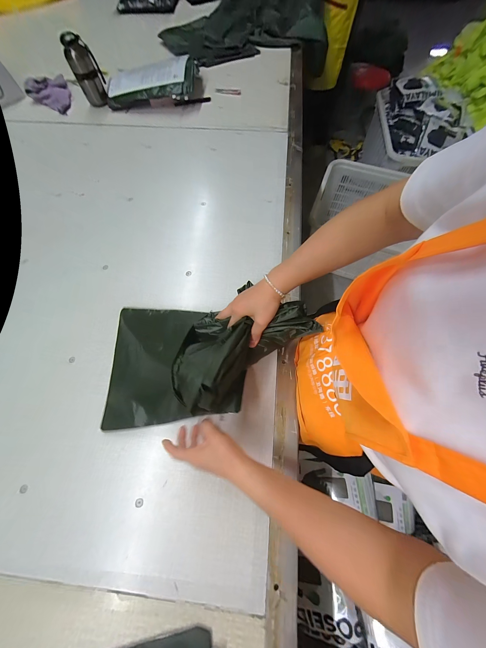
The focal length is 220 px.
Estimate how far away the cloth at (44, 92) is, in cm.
82.9
